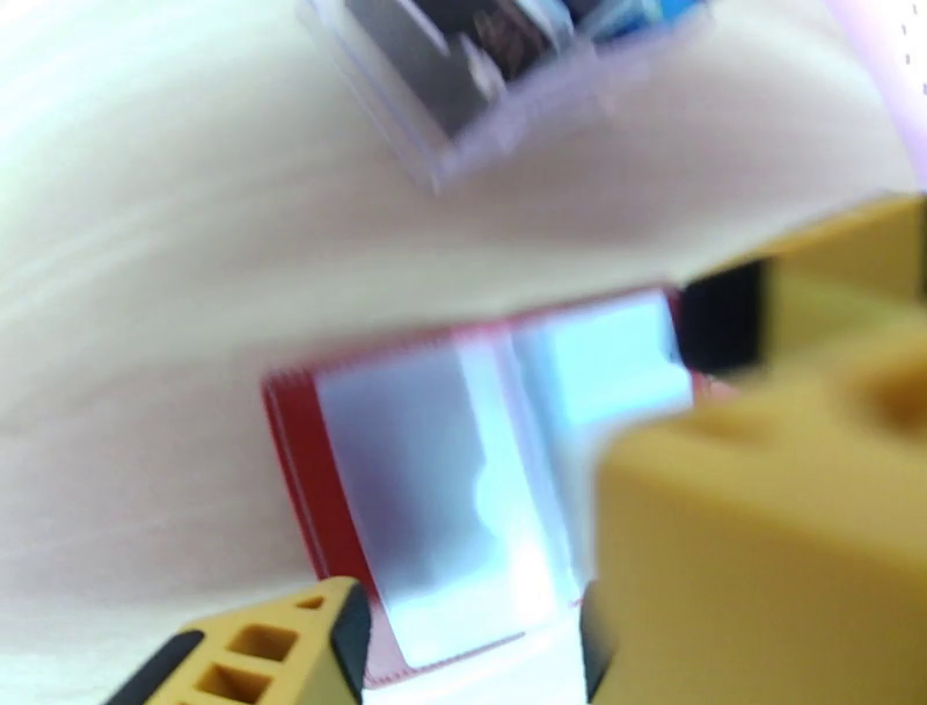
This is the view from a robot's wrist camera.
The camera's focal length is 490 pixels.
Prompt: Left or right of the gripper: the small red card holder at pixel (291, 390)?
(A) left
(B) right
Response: A

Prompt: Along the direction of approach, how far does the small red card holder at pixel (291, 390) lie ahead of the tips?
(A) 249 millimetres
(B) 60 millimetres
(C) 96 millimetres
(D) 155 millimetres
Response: B

